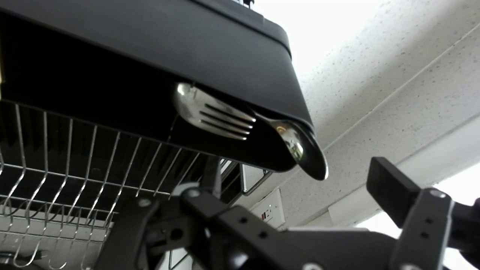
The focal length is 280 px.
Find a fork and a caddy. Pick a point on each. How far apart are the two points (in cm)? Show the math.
Fork: pixel (215, 112), depth ≈ 16.7 cm
Caddy: pixel (225, 48), depth ≈ 19.6 cm
Offset across the image ≈ 4.8 cm
Depth offset = 19.6 − 16.7 = 2.9 cm
Straight-line distance = √(offset across the image² + depth offset²) = √(4.8² + 2.9²) = 5.6 cm
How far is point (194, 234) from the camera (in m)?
0.116
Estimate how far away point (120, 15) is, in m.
0.162
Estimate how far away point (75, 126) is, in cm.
31.6
